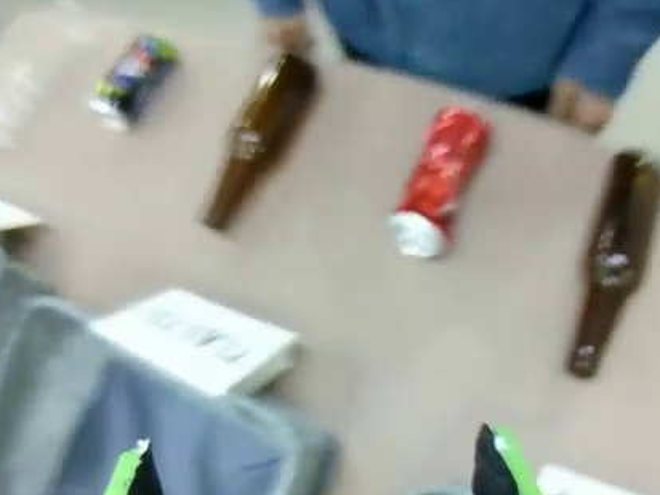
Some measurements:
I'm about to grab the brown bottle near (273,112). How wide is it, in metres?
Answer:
Somewhere near 0.050 m.
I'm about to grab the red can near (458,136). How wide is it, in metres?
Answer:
Somewhere near 0.043 m.
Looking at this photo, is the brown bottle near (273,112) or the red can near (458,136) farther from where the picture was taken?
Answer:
Farther: the brown bottle
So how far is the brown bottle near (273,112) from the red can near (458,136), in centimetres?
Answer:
~17.8 cm
